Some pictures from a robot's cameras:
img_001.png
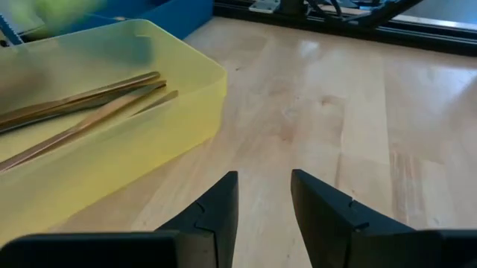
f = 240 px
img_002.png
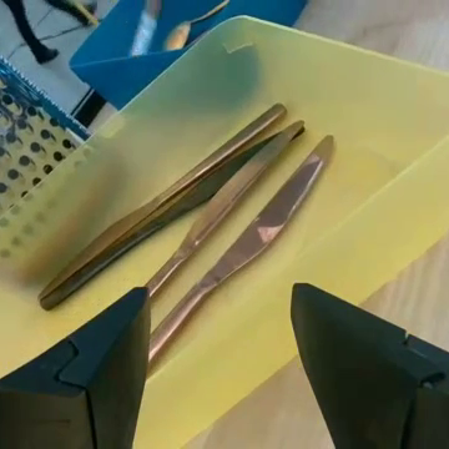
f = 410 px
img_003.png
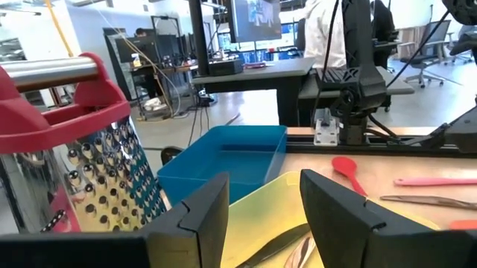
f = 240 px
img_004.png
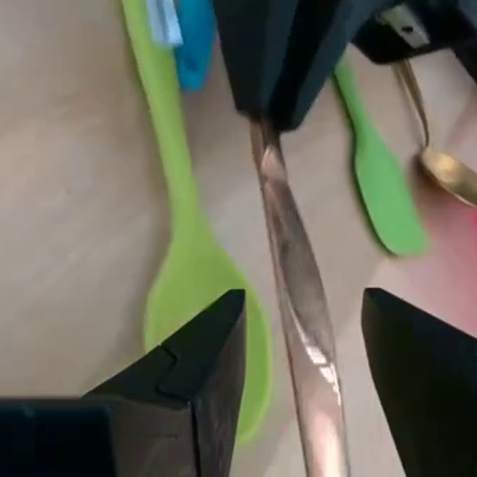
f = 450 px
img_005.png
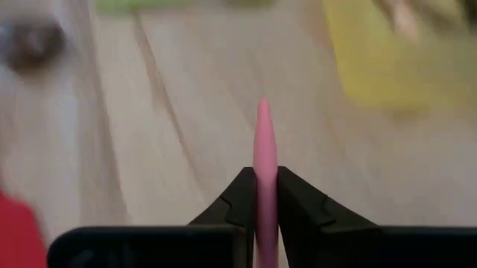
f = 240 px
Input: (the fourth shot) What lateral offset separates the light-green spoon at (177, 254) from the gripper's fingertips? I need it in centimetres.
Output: left: 4.0 cm
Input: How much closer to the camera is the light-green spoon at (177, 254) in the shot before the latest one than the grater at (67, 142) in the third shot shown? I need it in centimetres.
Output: 4.4 cm
